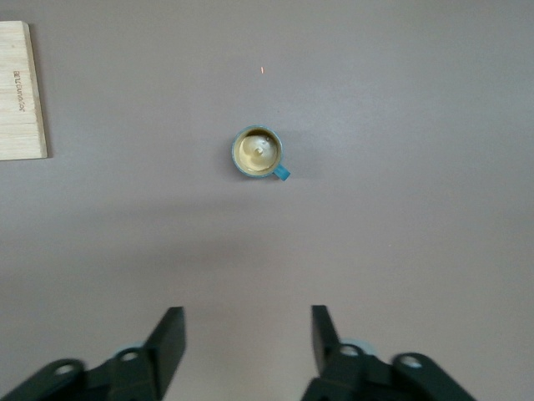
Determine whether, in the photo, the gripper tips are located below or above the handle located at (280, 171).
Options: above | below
below
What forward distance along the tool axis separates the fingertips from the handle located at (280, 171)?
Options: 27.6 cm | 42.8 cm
42.8 cm
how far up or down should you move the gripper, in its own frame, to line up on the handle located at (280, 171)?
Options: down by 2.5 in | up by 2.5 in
up by 2.5 in
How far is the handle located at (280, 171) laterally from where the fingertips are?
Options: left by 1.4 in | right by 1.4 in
right by 1.4 in
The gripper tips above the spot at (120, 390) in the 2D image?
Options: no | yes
yes
